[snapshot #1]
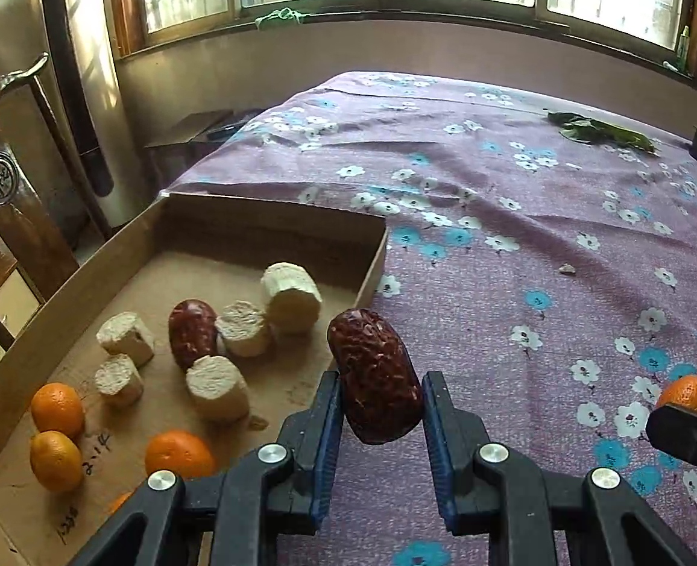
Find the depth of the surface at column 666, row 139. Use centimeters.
46.8 cm

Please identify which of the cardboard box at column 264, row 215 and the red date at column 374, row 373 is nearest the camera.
the red date

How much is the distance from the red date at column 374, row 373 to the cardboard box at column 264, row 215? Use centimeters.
19.6 cm

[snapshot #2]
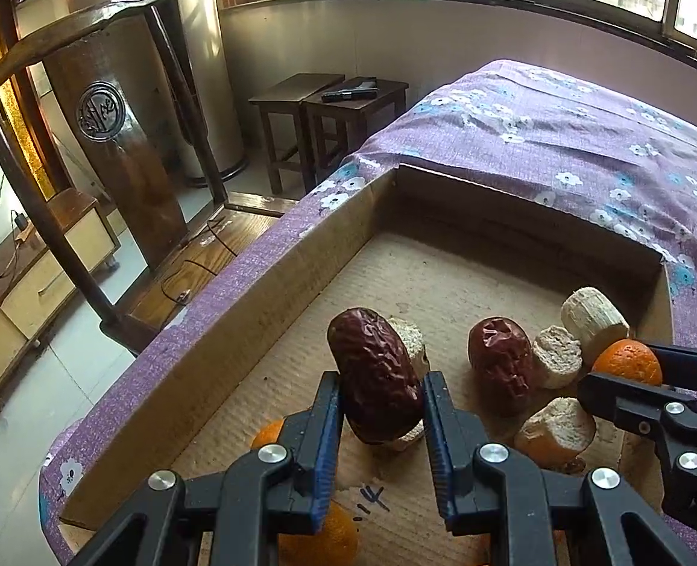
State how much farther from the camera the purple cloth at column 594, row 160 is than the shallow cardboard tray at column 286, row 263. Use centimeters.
12.5 cm

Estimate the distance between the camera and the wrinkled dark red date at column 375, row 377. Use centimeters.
10.6 cm

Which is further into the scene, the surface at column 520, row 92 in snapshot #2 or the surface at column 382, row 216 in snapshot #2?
the surface at column 520, row 92 in snapshot #2

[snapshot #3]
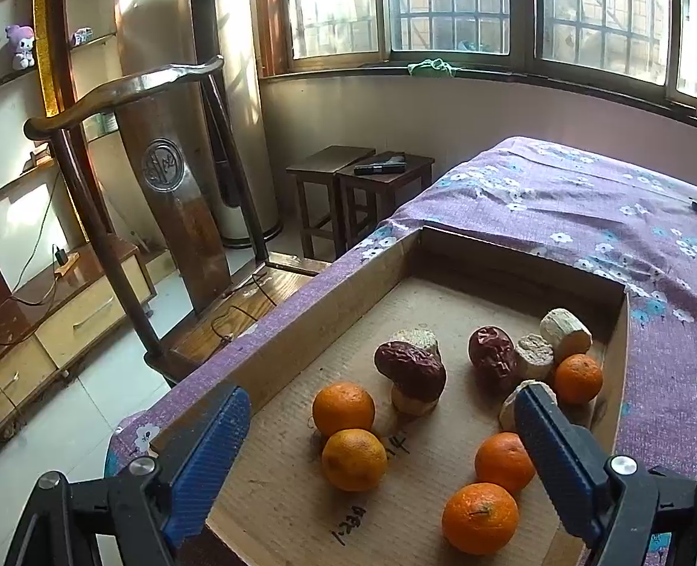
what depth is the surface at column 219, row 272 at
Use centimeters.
77.9 cm

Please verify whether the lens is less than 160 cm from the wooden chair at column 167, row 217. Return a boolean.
true

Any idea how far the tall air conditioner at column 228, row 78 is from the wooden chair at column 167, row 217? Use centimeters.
120.7 cm

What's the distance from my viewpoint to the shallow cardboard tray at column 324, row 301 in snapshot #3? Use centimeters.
26.8 cm

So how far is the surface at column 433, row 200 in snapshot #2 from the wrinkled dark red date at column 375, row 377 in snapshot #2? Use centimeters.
17.9 cm

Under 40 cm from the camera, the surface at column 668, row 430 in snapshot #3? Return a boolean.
true

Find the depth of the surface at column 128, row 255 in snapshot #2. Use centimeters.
149.3 cm

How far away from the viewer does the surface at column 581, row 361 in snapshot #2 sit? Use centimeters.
15.3 cm

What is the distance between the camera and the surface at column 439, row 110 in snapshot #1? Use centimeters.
50.4 cm

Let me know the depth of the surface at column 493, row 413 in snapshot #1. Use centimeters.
17.5 cm

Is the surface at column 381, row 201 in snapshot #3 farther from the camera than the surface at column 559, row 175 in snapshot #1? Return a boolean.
true

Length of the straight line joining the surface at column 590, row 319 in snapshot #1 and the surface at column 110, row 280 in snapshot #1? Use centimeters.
35.7 cm

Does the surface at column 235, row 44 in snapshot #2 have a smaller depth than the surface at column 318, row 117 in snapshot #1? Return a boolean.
false

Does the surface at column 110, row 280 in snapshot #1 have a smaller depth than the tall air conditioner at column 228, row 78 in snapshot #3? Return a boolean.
true

